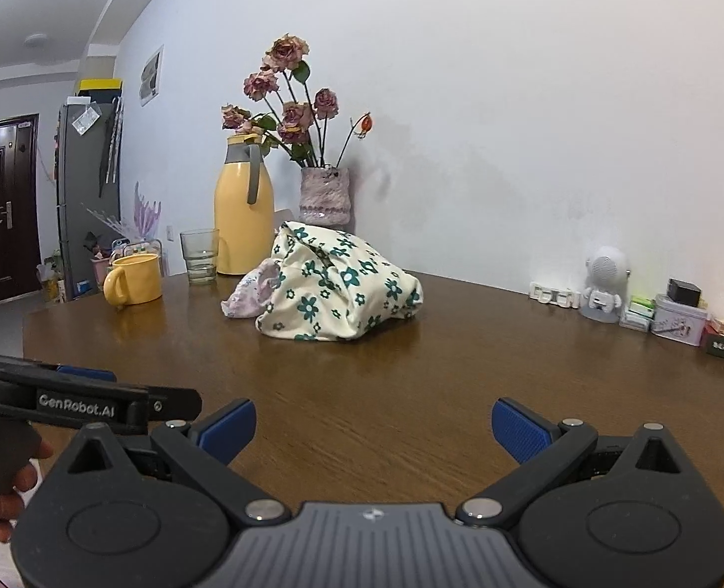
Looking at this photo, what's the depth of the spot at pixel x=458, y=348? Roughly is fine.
It's 445 millimeters away.
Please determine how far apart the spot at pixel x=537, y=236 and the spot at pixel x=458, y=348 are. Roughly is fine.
Around 372 millimeters, point to point.
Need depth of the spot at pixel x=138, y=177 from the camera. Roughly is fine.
It's about 2086 millimeters away.
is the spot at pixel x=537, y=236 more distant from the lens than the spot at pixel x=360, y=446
Yes.
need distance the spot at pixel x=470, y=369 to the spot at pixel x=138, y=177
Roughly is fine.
It comes to 2496 millimeters.
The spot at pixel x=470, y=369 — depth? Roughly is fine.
The camera is 391 millimeters from the spot at pixel x=470, y=369.
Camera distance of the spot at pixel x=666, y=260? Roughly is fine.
The spot at pixel x=666, y=260 sits about 510 millimeters away.
